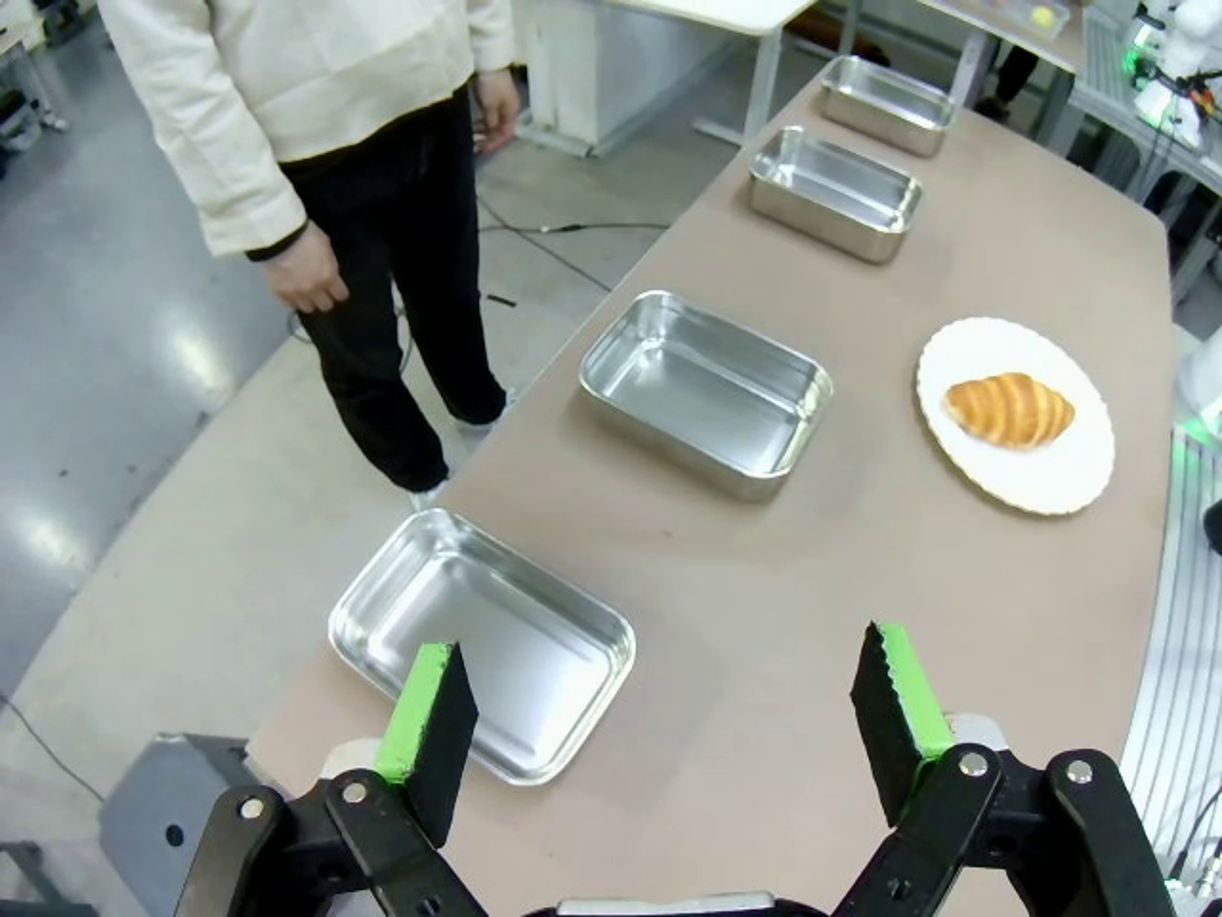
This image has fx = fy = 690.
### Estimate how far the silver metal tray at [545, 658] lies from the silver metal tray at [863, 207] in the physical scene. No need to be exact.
Roughly 61cm in a straight line.

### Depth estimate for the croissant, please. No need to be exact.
Close to 55cm.

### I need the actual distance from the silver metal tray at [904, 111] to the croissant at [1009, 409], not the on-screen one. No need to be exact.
approx 56cm

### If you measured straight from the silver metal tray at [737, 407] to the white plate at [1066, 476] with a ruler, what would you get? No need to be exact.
It comes to 32cm.

